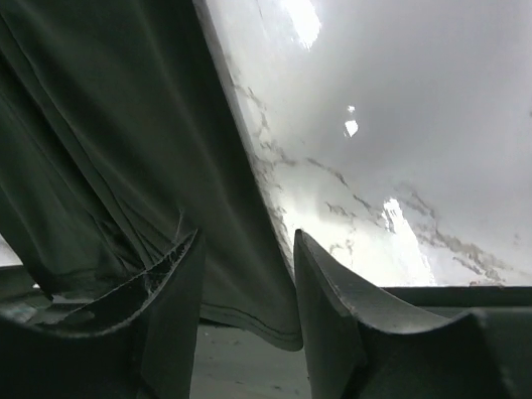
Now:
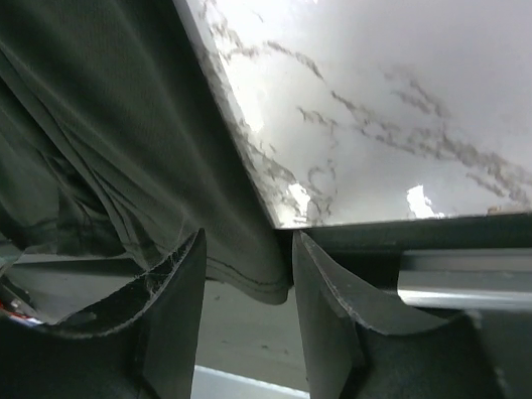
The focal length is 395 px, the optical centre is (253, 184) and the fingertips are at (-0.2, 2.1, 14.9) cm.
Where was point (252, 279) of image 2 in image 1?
[274, 329]
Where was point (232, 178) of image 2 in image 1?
[266, 248]
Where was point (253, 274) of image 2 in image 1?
[276, 325]
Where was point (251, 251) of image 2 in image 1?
[275, 305]
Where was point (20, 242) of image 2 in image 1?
[49, 287]
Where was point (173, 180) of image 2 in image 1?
[213, 246]
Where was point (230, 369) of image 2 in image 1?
out of view
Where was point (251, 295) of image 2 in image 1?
[271, 342]
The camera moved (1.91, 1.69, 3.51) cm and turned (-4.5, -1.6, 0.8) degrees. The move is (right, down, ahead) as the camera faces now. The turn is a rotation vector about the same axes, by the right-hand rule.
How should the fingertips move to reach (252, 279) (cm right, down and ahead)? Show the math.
In image 1: (274, 329)
Lens distortion: small
With the camera's turn undone = (274, 329) rotated by (4.5, 1.6, -0.8) degrees = (286, 295)
Parallax in x = 286 - 252 = 34 px
Pixels from centre = 286 - 253 = 33 px
Depth = (focal length · move right - pixels from centre · move ahead) / parallax = (395 · 1.91 - 33 · 3.51) / 34 = (754.45 - 115.83) / 34 = 638.62 / 34 = 18.8 cm
Right of the camera = (x - centre x) · depth / focal length = (252 - 253) · 18.8 / 395 = 0.0 cm
Down from the camera = (y - centre y) · depth / focal length = (279 - 184) · 18.8 / 395 = 4.5 cm
Offset = (right, down, depth) - fingertips = (0.0, 4.5, 18.8) - (-0.2, 2.1, 14.9) = (0.2, 2.4, 3.9) cm
If I closed now, would that point be between the fingertips? no
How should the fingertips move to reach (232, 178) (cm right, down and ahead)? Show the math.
In image 1: (266, 248)
Lens distortion: small
With the camera's turn undone = (266, 248) rotated by (4.5, 1.6, -0.8) degrees = (278, 216)
Parallax in x = 278 - 232 = 46 px
Pixels from centre = 278 - 253 = 25 px
Depth = (focal length · move right - pixels from centre · move ahead) / parallax = (395 · 1.91 - 25 · 3.51) / 46 = (754.45 - 87.75) / 46 = 666.7 / 46 = 14.5 cm
Right of the camera = (x - centre x) · depth / focal length = (232 - 253) · 14.5 / 395 = -0.8 cm
Down from the camera = (y - centre y) · depth / focal length = (178 - 184) · 14.5 / 395 = -0.2 cm
Offset = (right, down, depth) - fingertips = (-0.8, -0.2, 14.5) - (-0.2, 2.1, 14.9) = (-0.6, -2.3, -0.4) cm
If I closed now, would that point be between the fingertips? maybe
